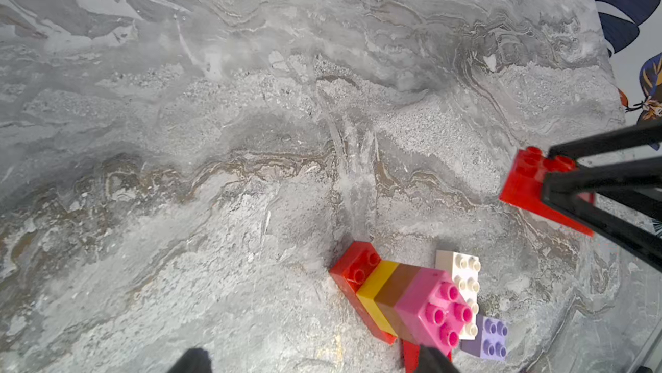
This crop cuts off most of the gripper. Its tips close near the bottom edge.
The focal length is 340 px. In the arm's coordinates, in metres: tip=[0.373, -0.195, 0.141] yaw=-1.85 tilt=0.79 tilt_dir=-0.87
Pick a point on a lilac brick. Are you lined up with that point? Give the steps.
Lilac brick: pixel (487, 345)
Spot straight below the gripper: (211, 296)
Error right in the image ≈ 0.225 m
Error up in the image ≈ -0.053 m
Image right, in the arm's axes = (cos(yaw), sin(yaw)) = (cos(-1.85), sin(-1.85)) = (-0.276, -0.961)
Image up, in the arm's axes = (-sin(yaw), cos(yaw)) = (0.961, -0.276)
Move = error right · image right + error up · image up = 0.225 · (-0.276, -0.961) + (-0.053) · (0.961, -0.276) = (-0.113, -0.202) m
Goal = tip + move = (0.373, -0.195) + (-0.113, -0.202) = (0.260, -0.397) m
Length of the move = √((-0.113)² + (-0.202)²) = 0.231 m
Lined up (within 0.02 m)? 0.231 ≥ 0.02, so no
